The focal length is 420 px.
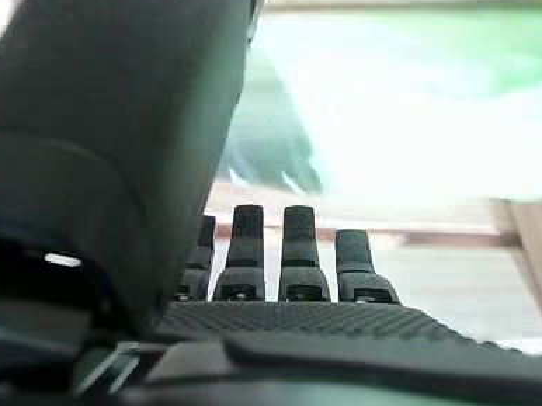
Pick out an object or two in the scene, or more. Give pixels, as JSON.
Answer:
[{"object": "pale green cabbage", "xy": [480, 104]}]

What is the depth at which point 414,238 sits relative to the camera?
0.29m

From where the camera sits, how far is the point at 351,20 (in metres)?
0.17

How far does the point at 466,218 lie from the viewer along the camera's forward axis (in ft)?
0.97

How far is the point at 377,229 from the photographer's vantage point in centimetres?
28.4

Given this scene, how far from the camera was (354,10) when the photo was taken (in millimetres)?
174

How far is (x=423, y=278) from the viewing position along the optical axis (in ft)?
0.91
